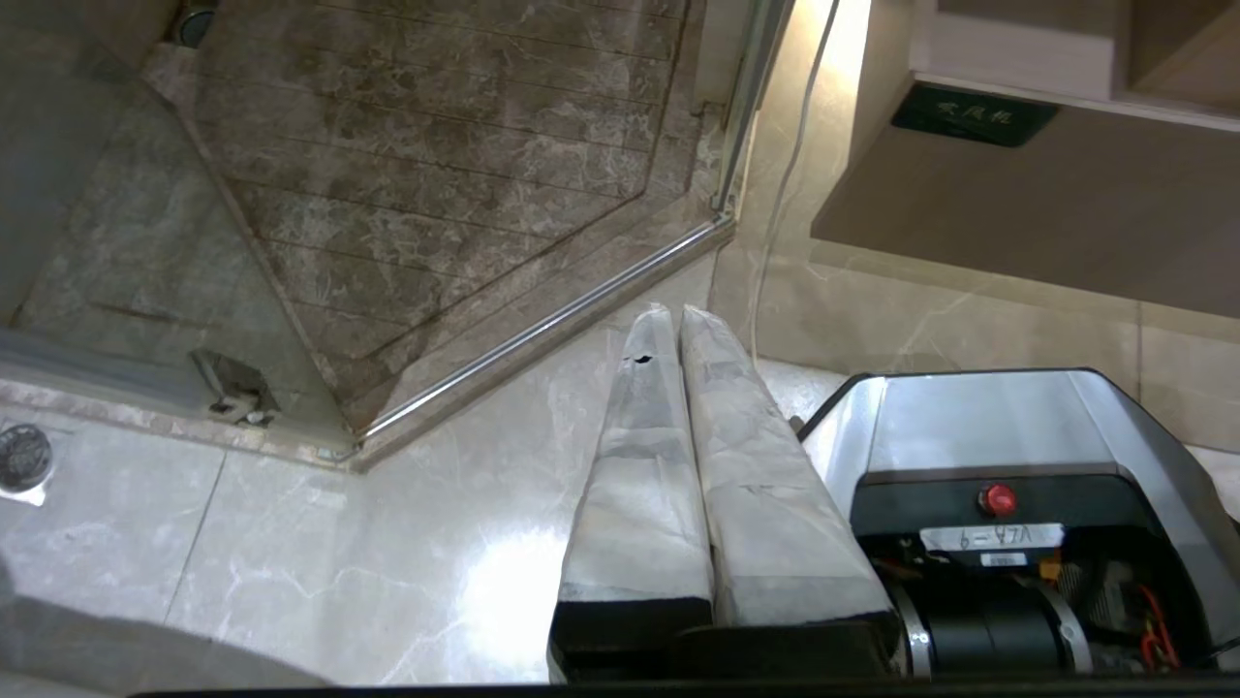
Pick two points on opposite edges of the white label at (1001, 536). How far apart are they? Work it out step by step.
True size ≈ 12.2 cm
Edges: (921, 540), (1063, 534)
Apparent size = √((1063 - 921)² + (540 - 534)²) = 142 px
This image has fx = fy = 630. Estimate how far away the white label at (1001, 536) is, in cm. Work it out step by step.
Distance = focal length · true size / apparent size = 630 · 12.2 / 142 = 54.1 cm
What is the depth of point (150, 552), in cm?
71.7
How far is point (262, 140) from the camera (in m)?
0.833
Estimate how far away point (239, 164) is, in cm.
82.2
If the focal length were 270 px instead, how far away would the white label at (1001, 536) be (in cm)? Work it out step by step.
Distance = focal length · true size / apparent size = 270 · 12.2 / 142 = 23.2 cm
